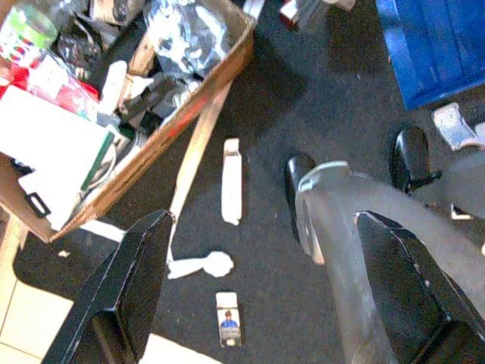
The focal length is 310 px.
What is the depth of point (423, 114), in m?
0.610
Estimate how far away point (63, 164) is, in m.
0.501
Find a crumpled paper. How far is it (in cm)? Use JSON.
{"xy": [204, 265], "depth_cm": 65.2}
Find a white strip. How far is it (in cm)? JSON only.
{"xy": [231, 180], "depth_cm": 61.6}
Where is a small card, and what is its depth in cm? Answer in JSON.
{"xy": [229, 329], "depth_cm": 67.5}
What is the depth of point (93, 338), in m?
0.063
